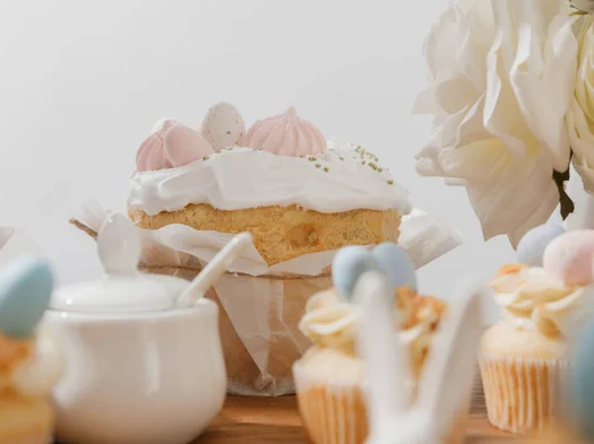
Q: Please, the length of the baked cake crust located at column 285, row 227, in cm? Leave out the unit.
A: 15.6
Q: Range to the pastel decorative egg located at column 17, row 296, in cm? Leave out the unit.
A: 55.1
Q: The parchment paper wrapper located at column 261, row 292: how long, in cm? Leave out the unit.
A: 22.8
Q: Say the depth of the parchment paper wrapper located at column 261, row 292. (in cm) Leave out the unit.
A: 75.5
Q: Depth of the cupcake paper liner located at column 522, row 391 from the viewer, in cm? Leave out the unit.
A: 66.2
